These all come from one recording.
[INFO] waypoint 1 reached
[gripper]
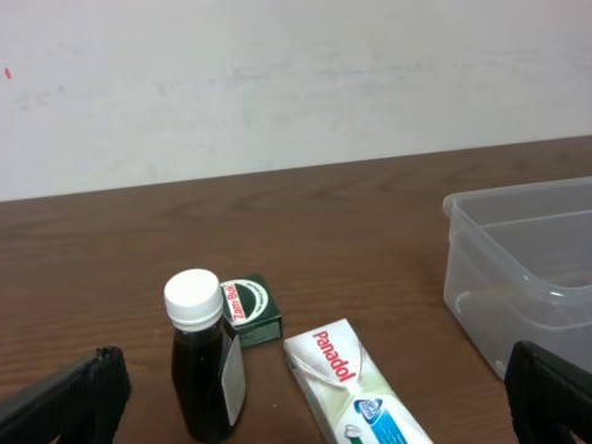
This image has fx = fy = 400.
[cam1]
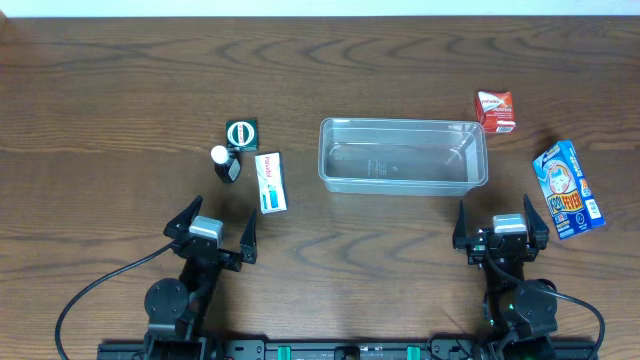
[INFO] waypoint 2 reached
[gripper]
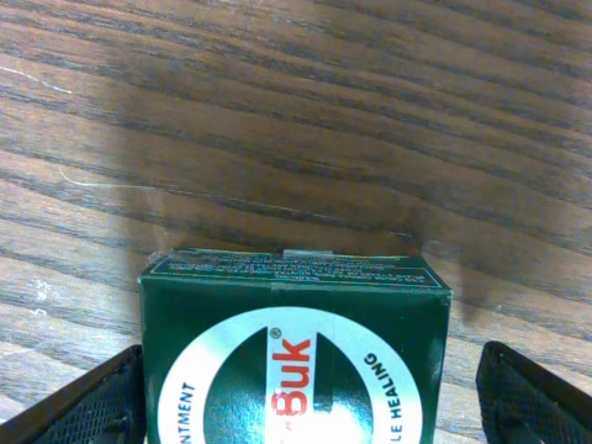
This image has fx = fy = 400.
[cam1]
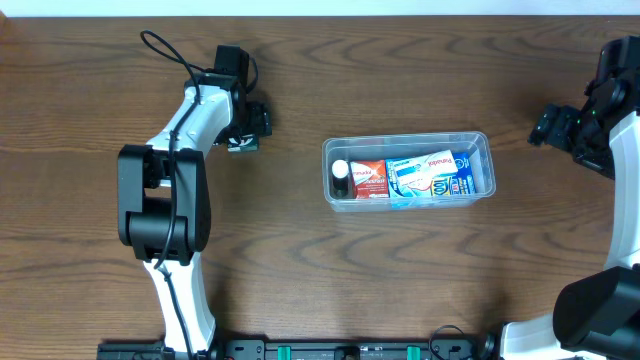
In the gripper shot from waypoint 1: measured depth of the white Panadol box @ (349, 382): 250 millimetres
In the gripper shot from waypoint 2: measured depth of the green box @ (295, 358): 79 millimetres
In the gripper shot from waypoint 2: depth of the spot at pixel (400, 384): 80 millimetres
